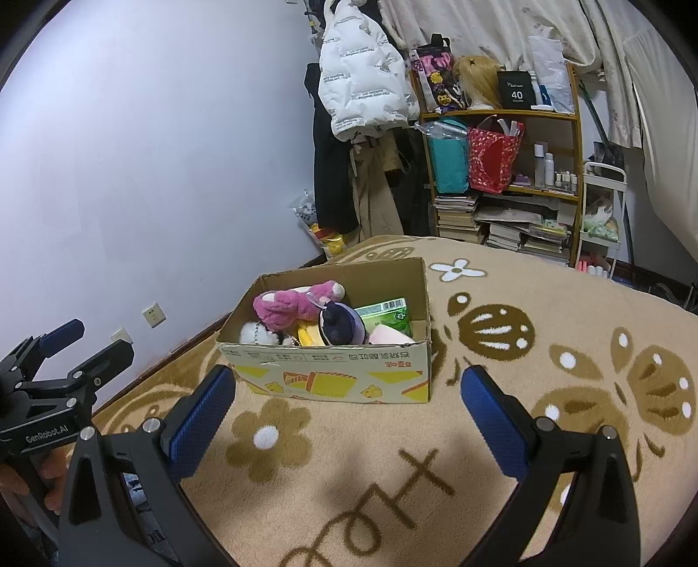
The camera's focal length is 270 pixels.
<question>Depth to the spot at pixel 326,251, please.
[a] 31 inches
[b] 10 inches
[c] 17 inches
[d] 55 inches</question>
<answer>[d] 55 inches</answer>
<question>Depth estimate for the spot at pixel 439,441, please.
[a] 10 inches
[b] 16 inches</question>
<answer>[a] 10 inches</answer>
<question>Is the spot at pixel 365,446 at a shallower depth than the spot at pixel 155,410?
[a] Yes
[b] No</question>
<answer>[a] Yes</answer>
<question>Please determine how far apart the spot at pixel 374,203 and the spot at pixel 326,251 are.
[a] 9 inches
[b] 6 inches
[c] 14 inches
[d] 23 inches</question>
<answer>[c] 14 inches</answer>
<question>Is the spot at pixel 337,59 farther from the camera than the spot at pixel 224,264?
[a] No
[b] Yes</question>
<answer>[a] No</answer>
<question>Checking: how far is the spot at pixel 374,203 from my camera right now?
[a] 71 inches
[b] 48 inches</question>
<answer>[b] 48 inches</answer>
